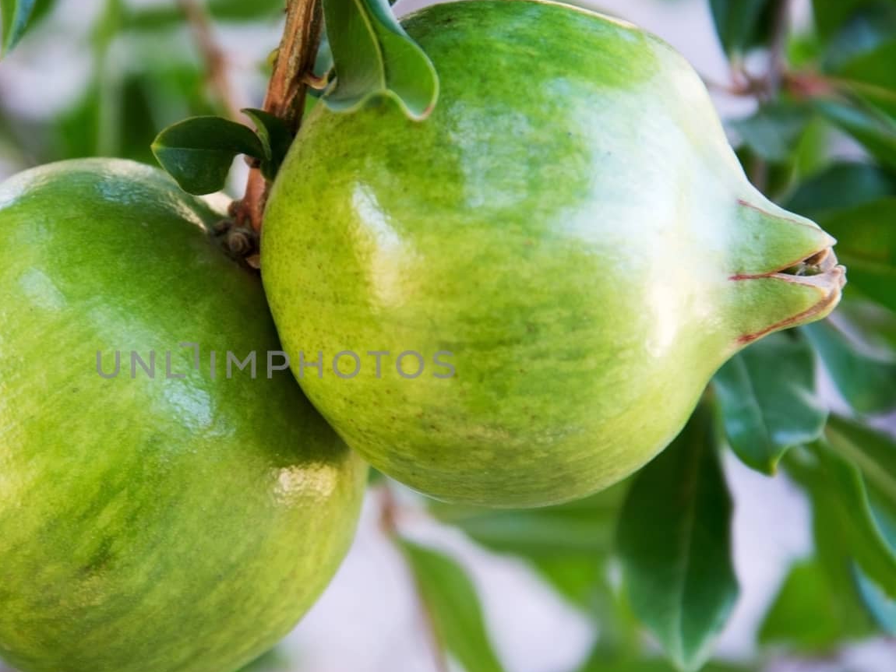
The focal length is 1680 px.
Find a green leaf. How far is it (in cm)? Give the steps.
Location: (681, 545)
Endpoints: (681, 670), (698, 410)
Size in the image = √((698 − 681)² + (670 − 410)²) = 261 px
Actual size ≈ 4.4 cm
Depth = focal length × actual size ÷ size in the image = 1680 × 4.4 ÷ 261 = 28.3 cm
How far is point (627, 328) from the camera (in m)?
0.201
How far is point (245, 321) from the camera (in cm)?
23.0
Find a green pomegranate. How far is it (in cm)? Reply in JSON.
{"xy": [77, 449], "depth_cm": 21.7}
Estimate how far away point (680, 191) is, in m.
0.205
